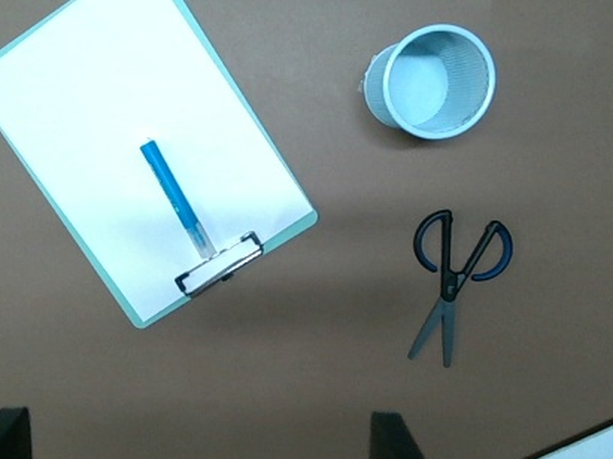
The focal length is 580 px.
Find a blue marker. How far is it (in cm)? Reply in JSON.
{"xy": [152, 154], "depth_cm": 55.7}
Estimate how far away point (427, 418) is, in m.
0.610
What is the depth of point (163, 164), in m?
0.560
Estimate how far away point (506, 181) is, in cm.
56.7
